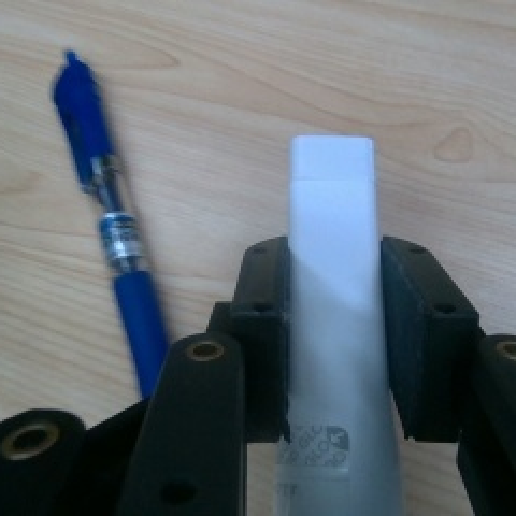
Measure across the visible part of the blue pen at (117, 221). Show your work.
Actual size ≈ 1.0 cm
Edges: (98, 227), (131, 217)
Apparent size = √((131 − 98)² + (227 − 217)²) = 34 px
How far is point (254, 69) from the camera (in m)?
0.17
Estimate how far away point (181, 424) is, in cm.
5.6
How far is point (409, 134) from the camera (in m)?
0.16
